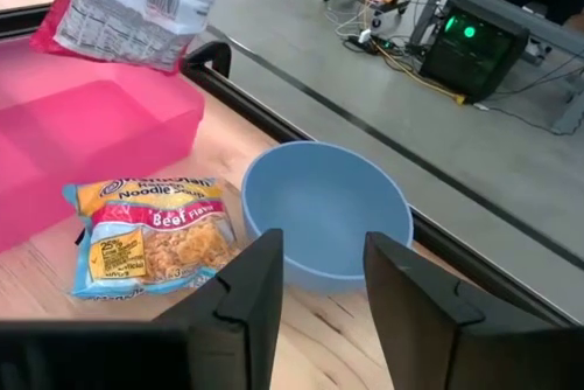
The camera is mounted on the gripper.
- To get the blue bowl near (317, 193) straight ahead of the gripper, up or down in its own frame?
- You'd move down.
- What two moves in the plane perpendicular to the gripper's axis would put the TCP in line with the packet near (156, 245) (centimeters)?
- Move the gripper 11.1 centimeters left and 8.9 centimeters down.
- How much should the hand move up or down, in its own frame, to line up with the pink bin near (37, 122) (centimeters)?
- You'd move 2.7 centimeters down.
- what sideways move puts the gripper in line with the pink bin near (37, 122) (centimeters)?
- It's 28.2 centimeters left.
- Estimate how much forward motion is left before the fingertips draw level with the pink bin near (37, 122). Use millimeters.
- Looks like 305 millimeters.
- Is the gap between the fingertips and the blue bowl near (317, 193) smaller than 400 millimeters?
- yes
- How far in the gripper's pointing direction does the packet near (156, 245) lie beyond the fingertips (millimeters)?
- 153 millimeters along the approach axis.
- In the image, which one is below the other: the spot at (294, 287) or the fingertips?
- The spot at (294, 287) appears below the fingertips in the image.
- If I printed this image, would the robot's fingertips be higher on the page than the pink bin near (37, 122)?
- No.
